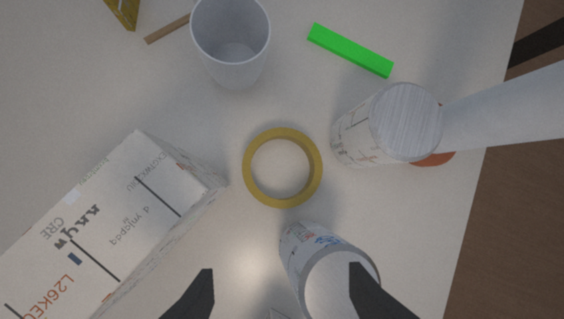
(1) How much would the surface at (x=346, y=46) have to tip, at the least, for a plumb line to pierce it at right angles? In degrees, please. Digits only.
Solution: 0
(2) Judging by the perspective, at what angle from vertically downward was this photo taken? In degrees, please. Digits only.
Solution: 10
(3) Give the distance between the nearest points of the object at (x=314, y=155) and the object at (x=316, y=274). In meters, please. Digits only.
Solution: 0.021
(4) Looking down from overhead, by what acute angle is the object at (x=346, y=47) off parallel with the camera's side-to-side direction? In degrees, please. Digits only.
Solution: 23
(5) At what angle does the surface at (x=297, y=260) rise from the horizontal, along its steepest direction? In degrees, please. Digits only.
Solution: 90
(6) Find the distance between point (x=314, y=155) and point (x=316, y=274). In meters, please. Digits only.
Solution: 0.142
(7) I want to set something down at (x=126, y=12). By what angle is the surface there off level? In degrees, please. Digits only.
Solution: 90
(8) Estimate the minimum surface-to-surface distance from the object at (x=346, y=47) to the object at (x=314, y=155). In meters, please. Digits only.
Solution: 0.128
